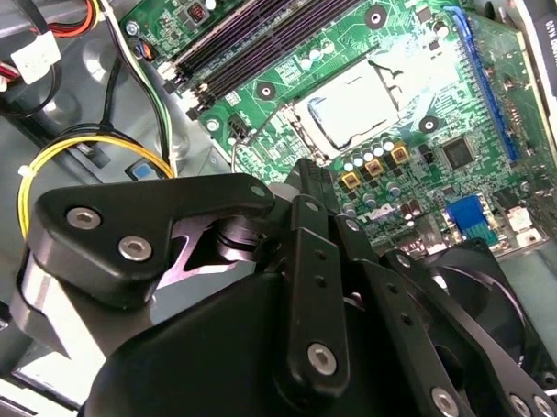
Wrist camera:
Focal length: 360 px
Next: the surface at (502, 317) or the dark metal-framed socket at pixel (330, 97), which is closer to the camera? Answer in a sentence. The surface at (502, 317) is closer to the camera.
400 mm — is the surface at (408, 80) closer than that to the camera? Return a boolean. true
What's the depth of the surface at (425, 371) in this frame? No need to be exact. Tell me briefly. Approximately 71 mm.
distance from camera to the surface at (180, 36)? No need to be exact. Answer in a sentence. The camera is 212 mm from the surface at (180, 36).
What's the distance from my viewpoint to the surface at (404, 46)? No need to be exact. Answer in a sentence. I'd estimate 205 mm.
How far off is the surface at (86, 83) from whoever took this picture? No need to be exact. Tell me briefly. Around 245 mm.
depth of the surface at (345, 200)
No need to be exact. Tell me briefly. Maybe 272 mm.
